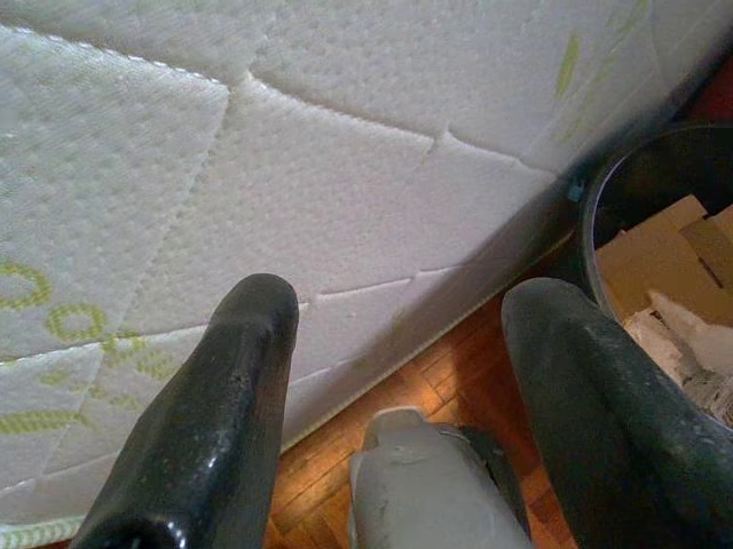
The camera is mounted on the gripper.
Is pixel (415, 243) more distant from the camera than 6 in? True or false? True.
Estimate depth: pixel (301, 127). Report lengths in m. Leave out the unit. 0.148
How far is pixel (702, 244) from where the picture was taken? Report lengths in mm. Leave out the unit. 479
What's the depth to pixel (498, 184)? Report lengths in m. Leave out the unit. 0.313
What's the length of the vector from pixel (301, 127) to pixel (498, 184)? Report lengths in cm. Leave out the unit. 19.8
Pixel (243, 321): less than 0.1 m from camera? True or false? True.
